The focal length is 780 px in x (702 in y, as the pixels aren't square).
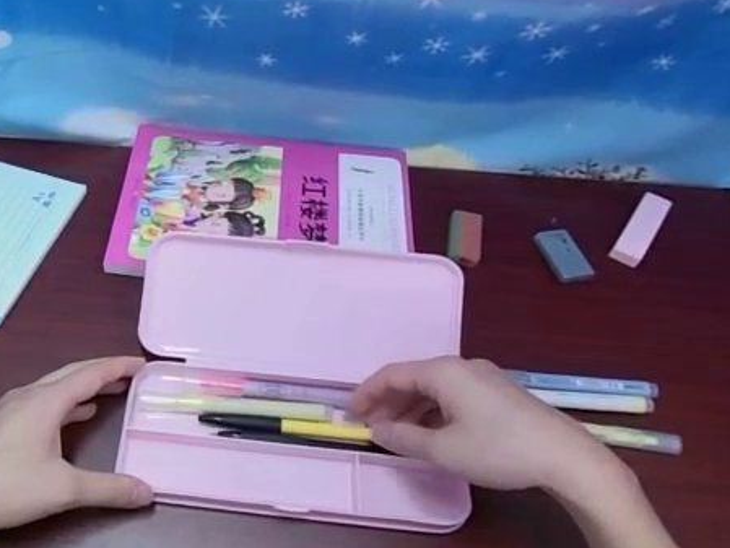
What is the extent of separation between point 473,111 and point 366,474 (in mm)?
304

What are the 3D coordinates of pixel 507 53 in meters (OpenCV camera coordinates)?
(0.092, -0.161, 0.534)

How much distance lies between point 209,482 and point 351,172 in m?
0.288

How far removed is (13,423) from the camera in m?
0.387

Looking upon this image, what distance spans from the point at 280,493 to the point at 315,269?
15.0 cm

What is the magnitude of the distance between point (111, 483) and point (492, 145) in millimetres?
413

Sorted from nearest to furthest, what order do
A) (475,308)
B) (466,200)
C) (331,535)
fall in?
(331,535) → (475,308) → (466,200)

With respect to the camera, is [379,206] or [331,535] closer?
[331,535]

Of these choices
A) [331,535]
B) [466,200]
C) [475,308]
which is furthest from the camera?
[466,200]

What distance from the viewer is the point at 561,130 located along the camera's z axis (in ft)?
2.125

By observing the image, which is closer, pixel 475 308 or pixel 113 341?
pixel 113 341

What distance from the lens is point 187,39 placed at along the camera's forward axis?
0.507 metres

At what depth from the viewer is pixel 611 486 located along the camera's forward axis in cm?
39.2

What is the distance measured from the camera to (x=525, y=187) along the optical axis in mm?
749

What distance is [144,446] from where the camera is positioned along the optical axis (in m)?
0.458

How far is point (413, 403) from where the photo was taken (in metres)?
0.492

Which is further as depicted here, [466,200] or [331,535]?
[466,200]

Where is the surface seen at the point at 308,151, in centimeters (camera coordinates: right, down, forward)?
(-4.4, -10.8, 62.5)

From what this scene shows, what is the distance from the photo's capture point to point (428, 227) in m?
0.668

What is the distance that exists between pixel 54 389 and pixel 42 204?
197 millimetres

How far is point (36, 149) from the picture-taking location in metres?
0.586

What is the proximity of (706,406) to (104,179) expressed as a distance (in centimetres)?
43.9

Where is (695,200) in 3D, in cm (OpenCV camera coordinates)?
(26.2, -7.0, 71.4)
